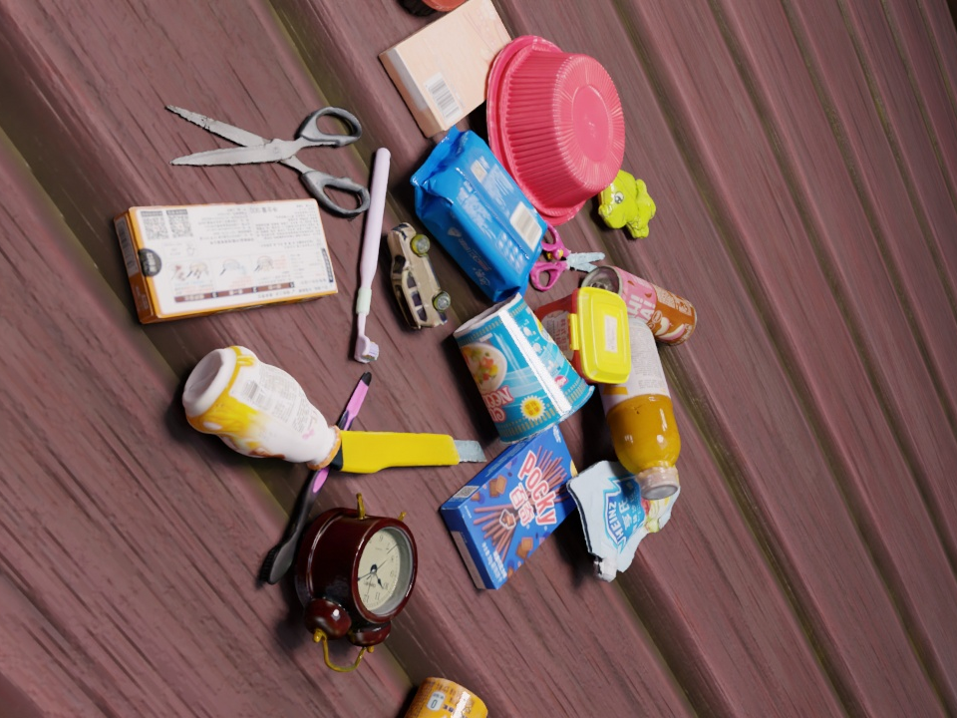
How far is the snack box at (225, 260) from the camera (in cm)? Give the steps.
Opposite edges: (123, 264), (325, 235)
True size ≈ 14.6 cm
Size in the image = √((325 - 123)² + (264 - 235)²) = 204 px
Focal length ≈ 910 px
Depth = focal length × true size / size in the image = 910 × 14.6 / 204 = 65.1 cm
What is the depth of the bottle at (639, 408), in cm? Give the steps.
Opposite edges: (628, 318), (669, 497)
True size ≈ 18.4 cm
Size in the image = √((669 - 628)² + (497 - 318)²) = 184 px
Depth = focal length × true size / size in the image = 910 × 18.4 / 184 = 91.0 cm
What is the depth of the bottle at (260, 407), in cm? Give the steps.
Opposite edges: (191, 371), (337, 452)
True size ≈ 11.6 cm
Size in the image = √((337 - 191)² + (452 - 371)²) = 167 px
Depth = focal length × true size / size in the image = 910 × 11.6 / 167 = 63.2 cm
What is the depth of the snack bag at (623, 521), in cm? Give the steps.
Opposite edges: (678, 491), (603, 579)
True size ≈ 11.8 cm
Size in the image = √((678 - 603)² + (579 - 491)²) = 116 px
Depth = focal length × true size / size in the image = 910 × 11.8 / 116 = 92.6 cm
